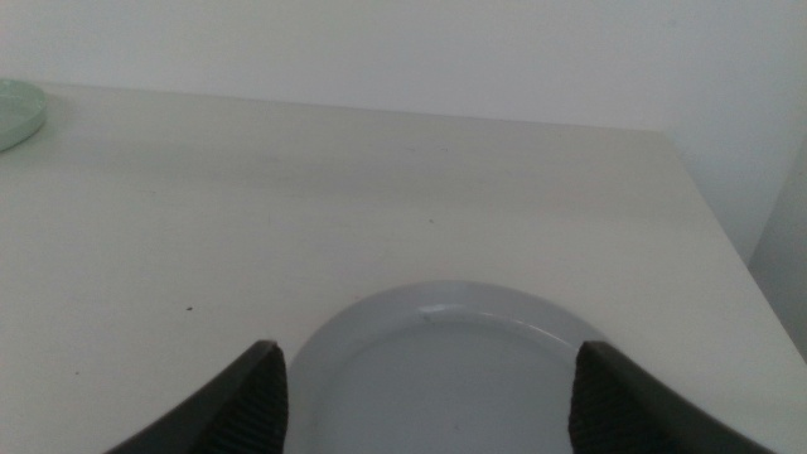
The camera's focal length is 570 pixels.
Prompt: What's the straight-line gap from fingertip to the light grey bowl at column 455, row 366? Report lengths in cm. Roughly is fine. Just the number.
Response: 20

